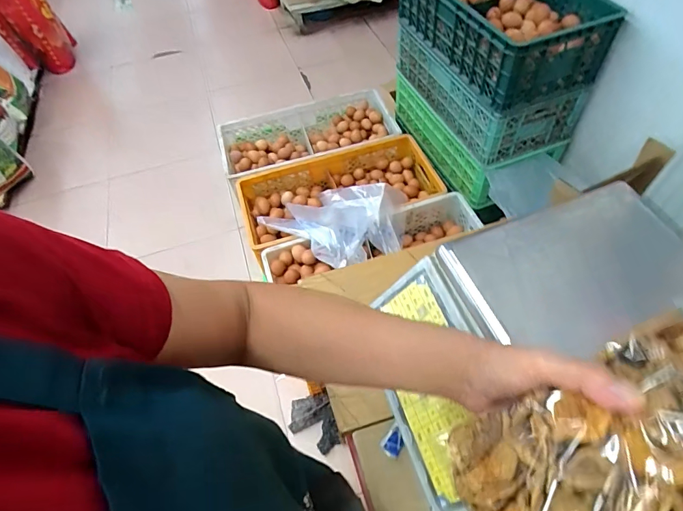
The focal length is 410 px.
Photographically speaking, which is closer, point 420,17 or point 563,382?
point 563,382

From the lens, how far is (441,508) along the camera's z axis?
0.433 metres

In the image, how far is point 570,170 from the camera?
1.209 metres

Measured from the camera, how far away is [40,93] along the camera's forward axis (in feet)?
4.942

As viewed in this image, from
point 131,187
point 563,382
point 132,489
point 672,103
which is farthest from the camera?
point 131,187

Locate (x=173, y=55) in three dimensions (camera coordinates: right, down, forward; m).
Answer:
(-0.643, -0.766, 1.610)

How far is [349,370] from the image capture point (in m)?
0.358

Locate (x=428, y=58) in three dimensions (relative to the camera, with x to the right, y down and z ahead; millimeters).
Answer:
(246, -555, 1167)

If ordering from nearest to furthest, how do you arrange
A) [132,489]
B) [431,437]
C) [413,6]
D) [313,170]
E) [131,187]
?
[132,489] → [431,437] → [413,6] → [313,170] → [131,187]

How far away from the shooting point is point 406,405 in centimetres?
49.6

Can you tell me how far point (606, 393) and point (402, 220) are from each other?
3.283ft

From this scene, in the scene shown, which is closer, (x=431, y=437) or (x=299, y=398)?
(x=431, y=437)

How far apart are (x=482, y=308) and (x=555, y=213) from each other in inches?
6.18

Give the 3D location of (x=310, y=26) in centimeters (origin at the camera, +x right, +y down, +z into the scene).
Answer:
(-12.8, -96.4, 175.9)

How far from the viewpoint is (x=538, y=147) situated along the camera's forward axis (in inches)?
45.51

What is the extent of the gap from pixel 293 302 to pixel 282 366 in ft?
0.204

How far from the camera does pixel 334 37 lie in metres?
1.817

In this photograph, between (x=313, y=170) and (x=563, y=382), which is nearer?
(x=563, y=382)

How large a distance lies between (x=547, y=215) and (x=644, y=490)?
0.362 metres

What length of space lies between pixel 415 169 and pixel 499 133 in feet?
1.136

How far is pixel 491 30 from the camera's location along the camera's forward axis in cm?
89.8

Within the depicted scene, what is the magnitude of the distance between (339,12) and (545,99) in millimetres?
1052

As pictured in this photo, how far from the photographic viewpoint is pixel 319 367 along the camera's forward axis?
14.29 inches
